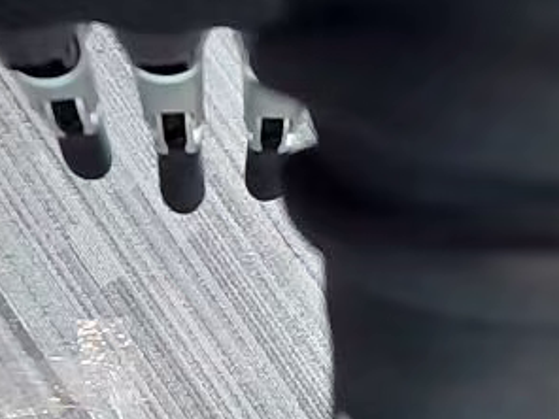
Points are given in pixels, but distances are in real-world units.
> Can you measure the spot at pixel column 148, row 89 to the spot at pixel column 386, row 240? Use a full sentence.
As the crow flies, the spot at pixel column 148, row 89 to the spot at pixel column 386, row 240 is 104 mm.
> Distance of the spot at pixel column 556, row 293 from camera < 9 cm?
Yep
